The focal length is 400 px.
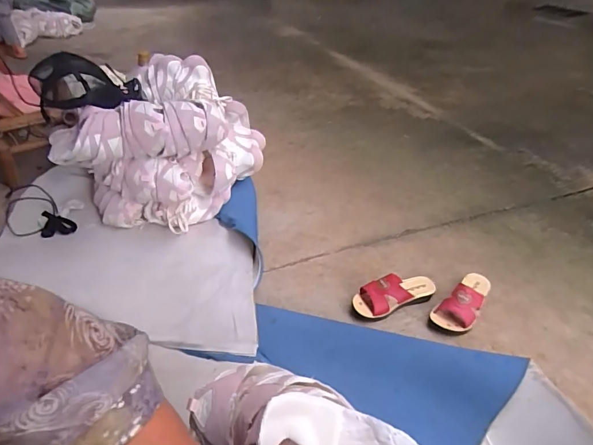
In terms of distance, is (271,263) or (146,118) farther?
(271,263)

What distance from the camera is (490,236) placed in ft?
4.215

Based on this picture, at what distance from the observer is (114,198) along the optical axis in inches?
44.54

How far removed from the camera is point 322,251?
1171mm

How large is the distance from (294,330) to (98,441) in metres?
0.690

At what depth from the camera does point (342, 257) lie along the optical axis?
3.803ft

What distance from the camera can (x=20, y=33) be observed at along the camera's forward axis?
2242mm

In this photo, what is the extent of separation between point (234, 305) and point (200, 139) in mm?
439

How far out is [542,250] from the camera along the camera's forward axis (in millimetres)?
1249

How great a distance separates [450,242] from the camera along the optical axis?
1242 millimetres

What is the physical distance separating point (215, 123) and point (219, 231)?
30.6 centimetres

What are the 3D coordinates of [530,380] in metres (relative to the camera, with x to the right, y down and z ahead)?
(0.452, 0.307, 0.830)

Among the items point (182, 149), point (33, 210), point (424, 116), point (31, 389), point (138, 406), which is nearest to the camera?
point (31, 389)

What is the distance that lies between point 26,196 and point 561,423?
144.7 cm

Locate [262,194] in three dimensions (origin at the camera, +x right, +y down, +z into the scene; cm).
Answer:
(-11.8, -9.7, 137.5)

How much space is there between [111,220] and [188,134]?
0.371 meters

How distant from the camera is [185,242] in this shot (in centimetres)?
112.5

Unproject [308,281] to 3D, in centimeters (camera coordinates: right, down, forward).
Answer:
(3.0, 15.5, 108.6)

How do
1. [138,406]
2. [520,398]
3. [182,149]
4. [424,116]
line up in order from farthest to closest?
[424,116], [182,149], [520,398], [138,406]

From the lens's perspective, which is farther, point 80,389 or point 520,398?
point 520,398

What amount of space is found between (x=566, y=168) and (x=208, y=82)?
140.5 centimetres

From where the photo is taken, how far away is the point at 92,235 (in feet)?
3.794
